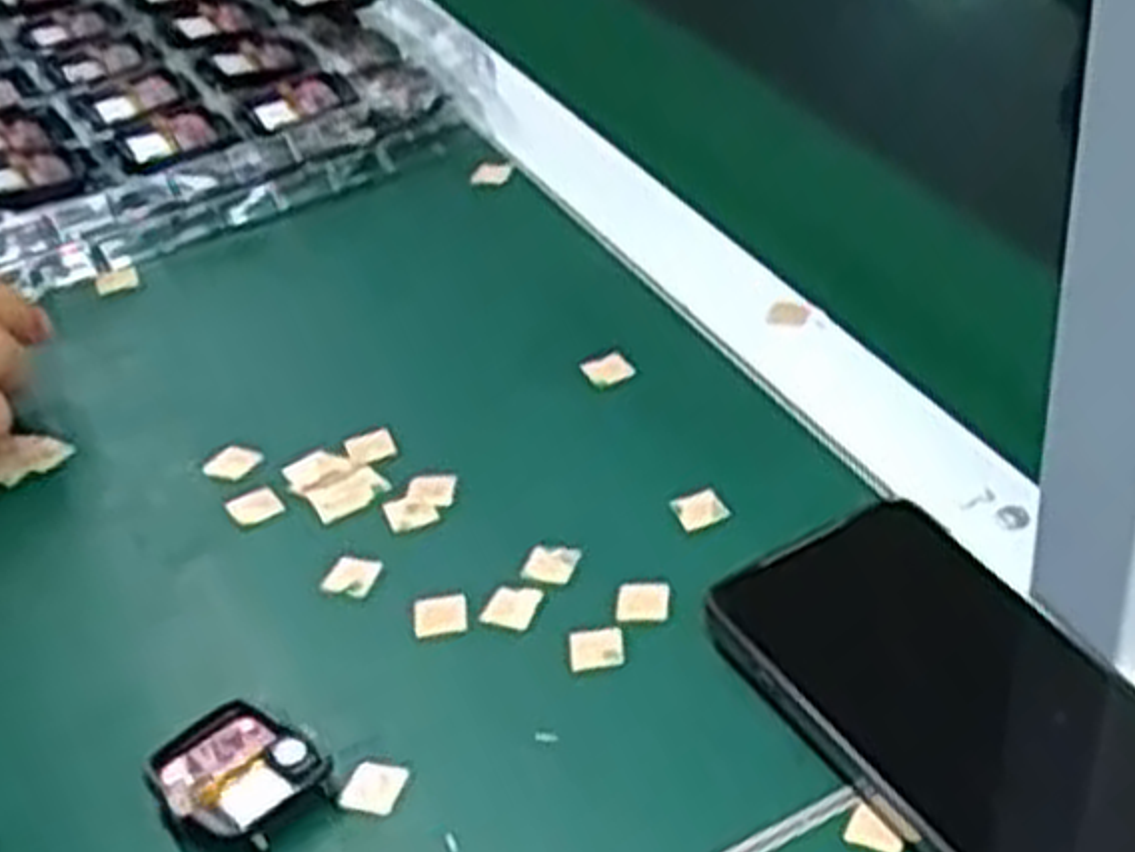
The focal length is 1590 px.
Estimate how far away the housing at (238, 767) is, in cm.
43.1
